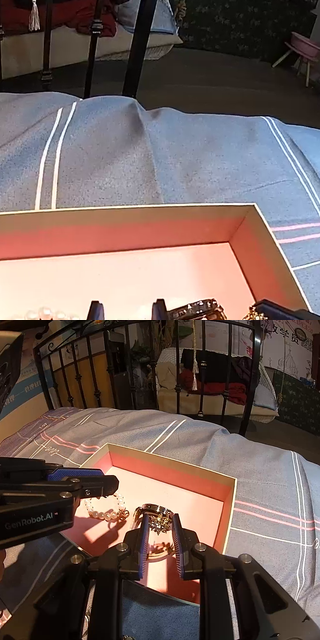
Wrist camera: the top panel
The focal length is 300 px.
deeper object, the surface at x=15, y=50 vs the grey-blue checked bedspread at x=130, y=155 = surface at x=15, y=50
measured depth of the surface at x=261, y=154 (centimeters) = 36
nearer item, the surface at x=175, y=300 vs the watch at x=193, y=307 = watch at x=193, y=307
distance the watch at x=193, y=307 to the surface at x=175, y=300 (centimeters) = 5
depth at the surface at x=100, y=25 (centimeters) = 64
